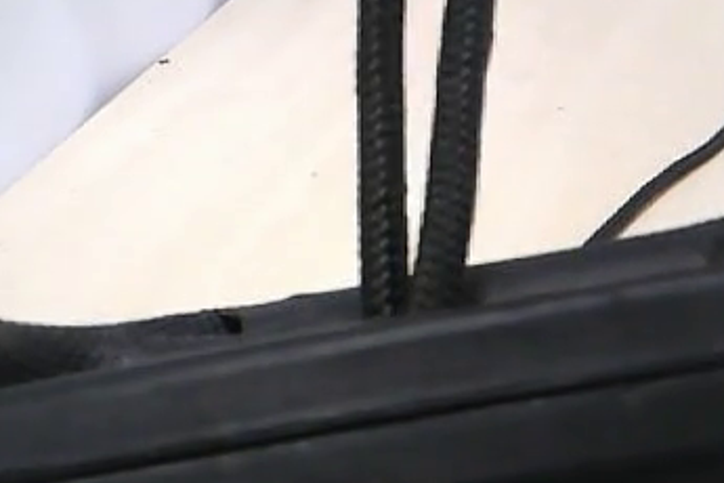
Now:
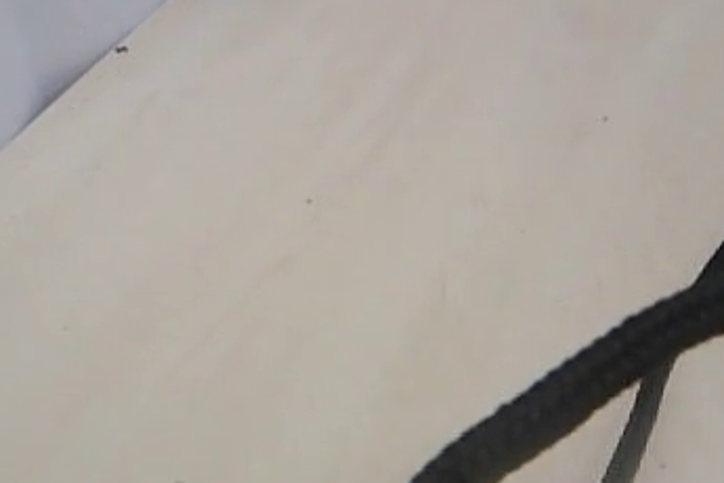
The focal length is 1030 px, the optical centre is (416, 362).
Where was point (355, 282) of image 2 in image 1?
[349, 231]
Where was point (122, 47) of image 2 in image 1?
[165, 59]
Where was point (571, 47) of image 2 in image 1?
[537, 56]
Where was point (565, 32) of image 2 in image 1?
[533, 44]
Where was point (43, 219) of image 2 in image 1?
[98, 190]
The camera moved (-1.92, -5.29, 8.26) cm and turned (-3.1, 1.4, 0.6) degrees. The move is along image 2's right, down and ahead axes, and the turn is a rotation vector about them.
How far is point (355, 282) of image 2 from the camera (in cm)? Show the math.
Same point in image 1: (349, 231)
Lens distortion: small
Corrected for the turn = (349, 231) rotated by (3.1, -1.4, -0.6) degrees = (321, 174)
Disparity in y = 174 − 282 = -108 px
Pixels from centre = 174 − 362 = -188 px
Depth = (focal length × move down − pixels from centre × move ahead) / disparity = (1030 × (-5.29) − (-188) × 8.26) / (-108) = (-5448.7 − (-1552.88)) / (-108) = -3895.82 / (-108) = 36.1 cm
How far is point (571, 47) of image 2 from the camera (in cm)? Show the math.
Same point in image 1: (537, 56)
Lens distortion: small
Corrected for the turn = (537, 56) rotated by (3.1, -1.4, -0.6) degrees = (510, -6)
Disparity in x = 510 − 571 = -61 px
Pixels from centre = 510 − 416 = 94 px
Depth = (focal length × move right − pixels from centre × move ahead) / disparity = (1030 × (-1.92) − 94 × 8.26) / (-61) = (-1977.6 − 776.44) / (-61) = -2754.04 / (-61) = 45.1 cm
